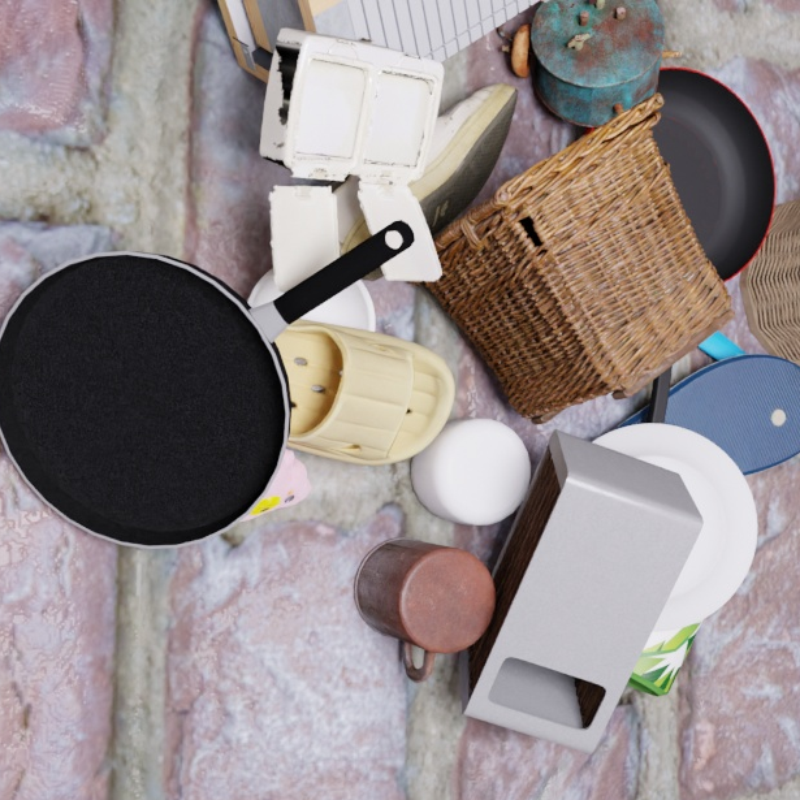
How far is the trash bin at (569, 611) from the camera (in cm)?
100.3
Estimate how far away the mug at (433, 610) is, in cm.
101.4
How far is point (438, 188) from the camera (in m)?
0.97
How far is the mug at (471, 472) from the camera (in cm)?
105.4
